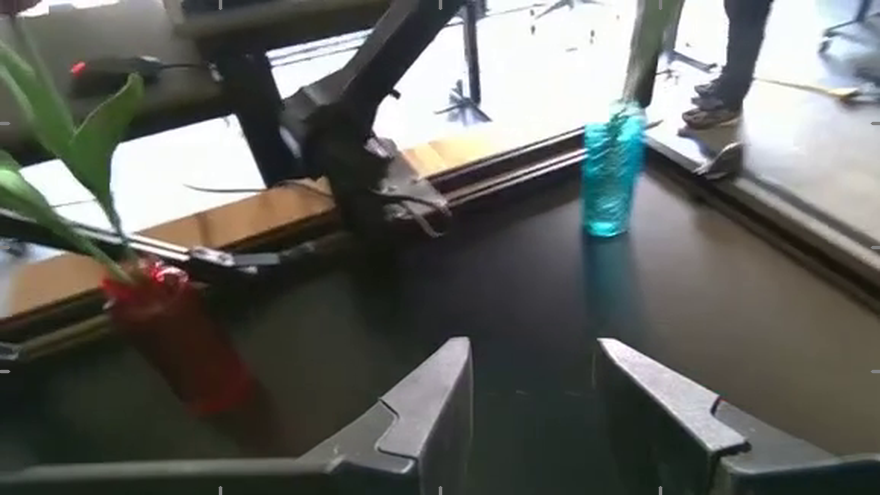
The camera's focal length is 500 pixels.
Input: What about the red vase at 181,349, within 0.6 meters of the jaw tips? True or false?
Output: true
